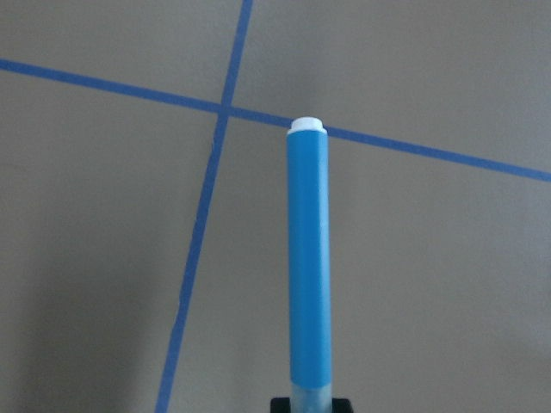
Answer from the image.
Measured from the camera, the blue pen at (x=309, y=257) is 140 mm away.
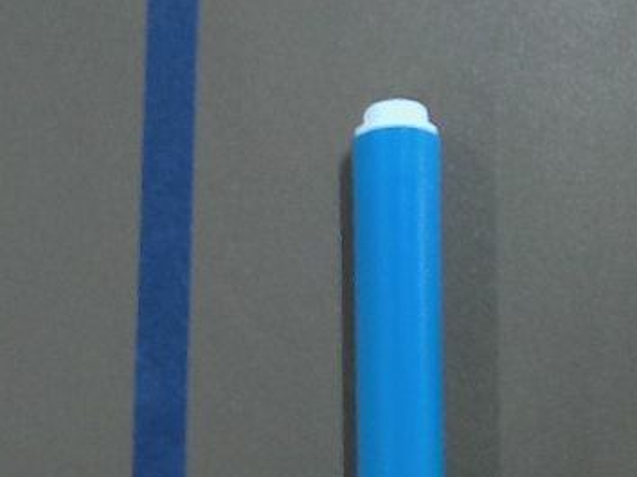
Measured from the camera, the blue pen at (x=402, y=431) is 141 mm away.
